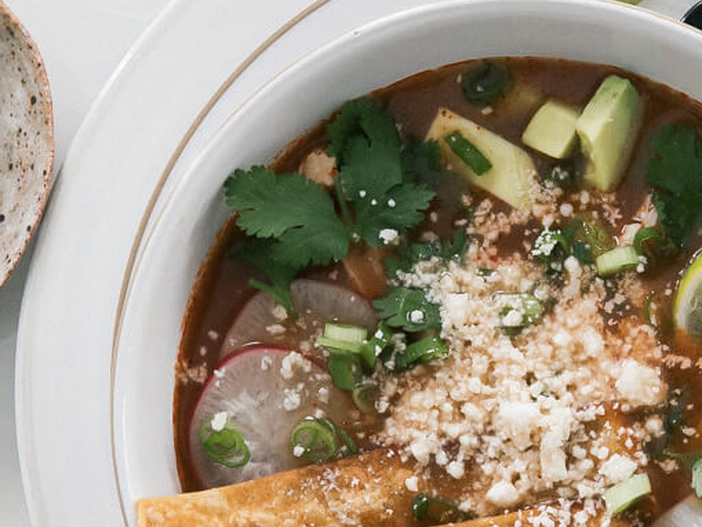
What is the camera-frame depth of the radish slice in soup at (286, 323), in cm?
61.0
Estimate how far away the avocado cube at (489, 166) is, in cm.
61.1
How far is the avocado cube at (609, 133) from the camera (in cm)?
60.4
